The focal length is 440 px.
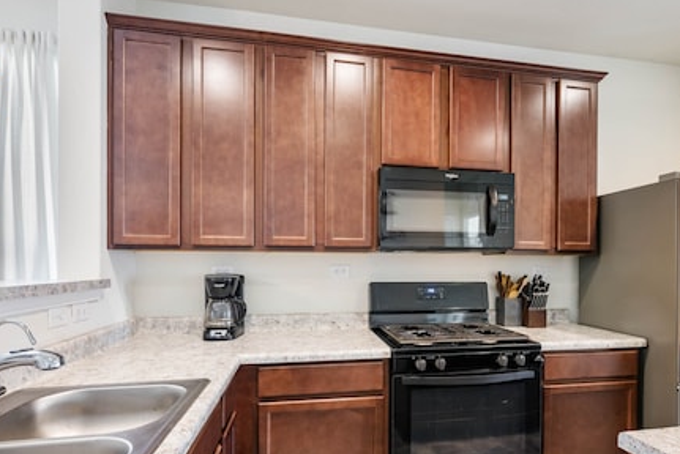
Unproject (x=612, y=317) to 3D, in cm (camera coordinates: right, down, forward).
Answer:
(162, 54, 243)

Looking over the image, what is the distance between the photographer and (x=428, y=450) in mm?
1988

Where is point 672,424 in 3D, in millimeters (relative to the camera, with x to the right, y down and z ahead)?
(1607, 954, 1917)

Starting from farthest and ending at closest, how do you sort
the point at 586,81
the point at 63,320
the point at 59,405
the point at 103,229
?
the point at 586,81 > the point at 103,229 > the point at 63,320 > the point at 59,405

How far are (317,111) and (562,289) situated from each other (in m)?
1.98

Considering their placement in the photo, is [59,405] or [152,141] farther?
[152,141]

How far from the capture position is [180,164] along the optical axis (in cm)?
232

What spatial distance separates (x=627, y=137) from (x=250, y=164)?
2.63 metres

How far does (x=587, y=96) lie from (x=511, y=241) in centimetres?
106

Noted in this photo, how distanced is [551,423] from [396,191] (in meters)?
1.45

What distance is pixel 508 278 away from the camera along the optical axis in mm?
2725

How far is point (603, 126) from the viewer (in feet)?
9.89

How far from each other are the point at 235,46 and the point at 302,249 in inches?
42.5

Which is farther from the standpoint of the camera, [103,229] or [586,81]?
[586,81]

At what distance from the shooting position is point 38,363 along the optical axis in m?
1.08

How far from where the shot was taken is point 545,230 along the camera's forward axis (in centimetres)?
255

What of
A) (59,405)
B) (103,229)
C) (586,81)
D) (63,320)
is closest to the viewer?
(59,405)

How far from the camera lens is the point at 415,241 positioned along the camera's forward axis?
237 cm

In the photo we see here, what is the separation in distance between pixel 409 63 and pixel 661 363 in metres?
2.06

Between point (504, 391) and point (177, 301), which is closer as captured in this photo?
point (504, 391)

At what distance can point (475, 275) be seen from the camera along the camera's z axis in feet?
9.20

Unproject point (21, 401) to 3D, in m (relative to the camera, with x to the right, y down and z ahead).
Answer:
(-0.91, 0.51, 1.36)

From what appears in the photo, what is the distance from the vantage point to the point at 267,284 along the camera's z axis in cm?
263
